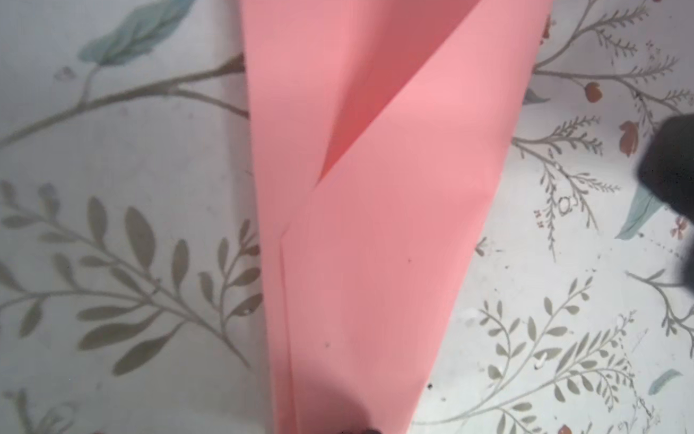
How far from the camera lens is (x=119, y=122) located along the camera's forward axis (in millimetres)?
73

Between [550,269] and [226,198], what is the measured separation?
0.343ft

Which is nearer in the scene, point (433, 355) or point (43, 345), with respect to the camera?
point (43, 345)

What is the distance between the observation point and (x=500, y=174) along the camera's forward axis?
0.351 ft

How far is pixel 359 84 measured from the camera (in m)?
0.089

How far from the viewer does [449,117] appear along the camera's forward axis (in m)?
0.097

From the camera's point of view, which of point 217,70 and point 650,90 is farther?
point 650,90

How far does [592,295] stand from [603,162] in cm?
4.5

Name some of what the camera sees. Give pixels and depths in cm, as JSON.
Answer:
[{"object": "paper plane", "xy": [379, 209], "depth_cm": 9.2}]

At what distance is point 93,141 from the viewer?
0.236 feet

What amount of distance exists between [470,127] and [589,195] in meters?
0.057

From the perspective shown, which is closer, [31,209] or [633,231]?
[31,209]

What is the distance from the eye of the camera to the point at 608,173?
0.408ft

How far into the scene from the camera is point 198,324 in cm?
8.0

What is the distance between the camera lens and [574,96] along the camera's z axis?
4.57 inches

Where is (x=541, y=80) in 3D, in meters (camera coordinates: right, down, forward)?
(0.060, -0.039, 0.111)

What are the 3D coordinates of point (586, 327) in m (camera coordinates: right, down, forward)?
(0.089, 0.039, 0.126)

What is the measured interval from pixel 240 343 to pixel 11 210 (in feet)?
0.159
